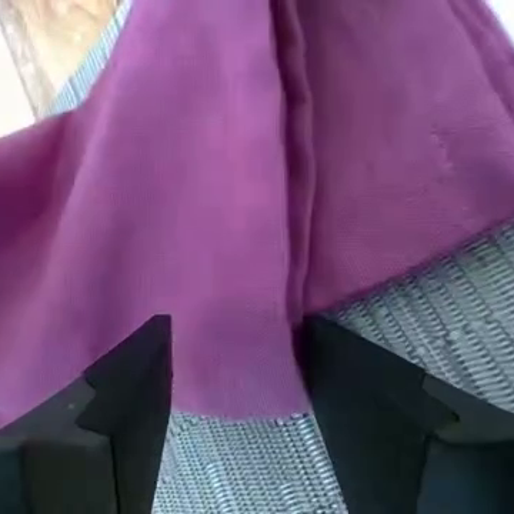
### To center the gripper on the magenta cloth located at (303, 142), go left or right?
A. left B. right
B

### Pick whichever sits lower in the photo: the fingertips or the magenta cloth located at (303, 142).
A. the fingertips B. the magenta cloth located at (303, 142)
A

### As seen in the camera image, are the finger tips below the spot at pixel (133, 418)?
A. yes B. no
B

